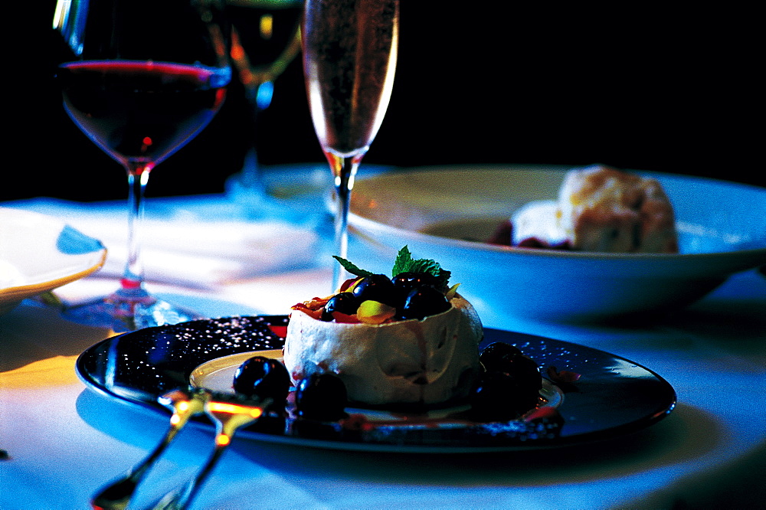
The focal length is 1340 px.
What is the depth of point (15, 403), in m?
0.60
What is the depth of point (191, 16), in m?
0.78
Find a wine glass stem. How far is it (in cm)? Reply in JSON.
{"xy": [342, 206], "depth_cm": 75.6}
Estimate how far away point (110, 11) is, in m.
0.75
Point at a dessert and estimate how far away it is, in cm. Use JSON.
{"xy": [389, 337], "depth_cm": 59.2}
